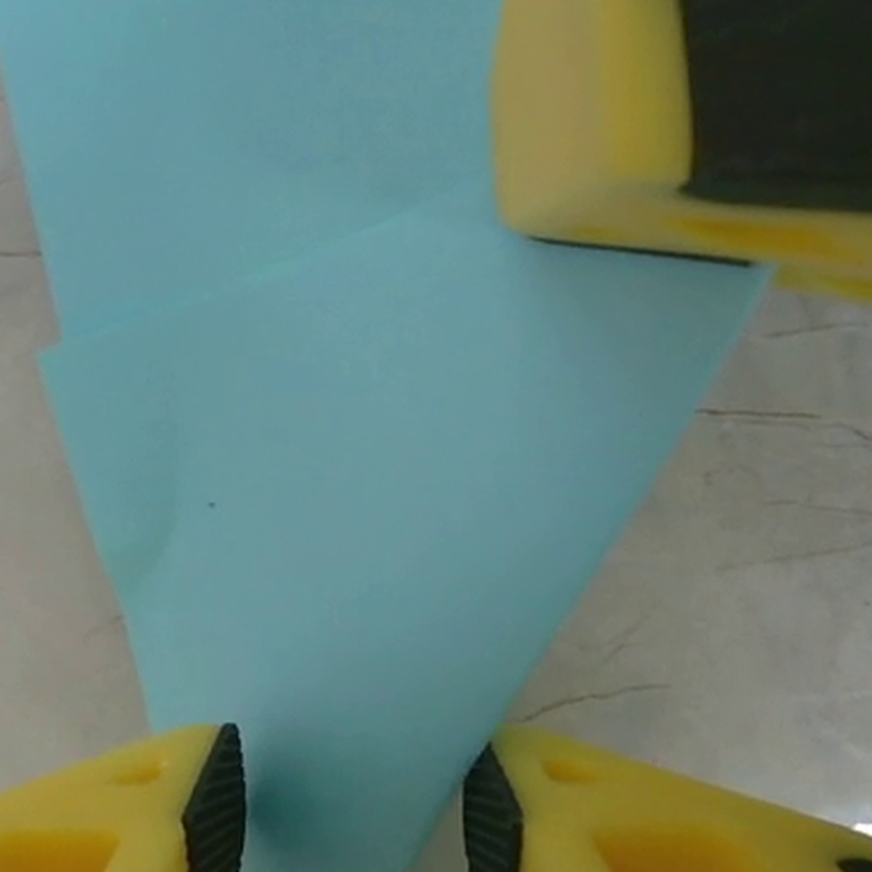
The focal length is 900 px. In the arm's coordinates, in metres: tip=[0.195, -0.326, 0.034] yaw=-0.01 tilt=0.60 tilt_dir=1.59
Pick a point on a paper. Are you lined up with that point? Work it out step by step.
Paper: at (278, 17)
Spot straight below the gripper: (353, 759)
Error right in the image ≈ -0.009 m
Error up in the image ≈ 0.094 m
Image right, in the arm's axes = (cos(yaw), sin(yaw)) = (cos(-0.01), sin(-0.01)) = (1.000, -0.010)
Image up, in the arm's axes = (-sin(yaw), cos(yaw)) = (0.010, 1.000)
Move = error right · image right + error up · image up = -0.009 · (1.000, -0.010) + 0.094 · (0.010, 1.000) = (-0.008, 0.094) m
Target = tip + move = (0.195, -0.326) + (-0.008, 0.094) = (0.187, -0.232) m
Length of the move = √((-0.008)² + 0.094²) = 0.094 m
Lined up (within 0.02 m)? 0.094 ≥ 0.02, so no
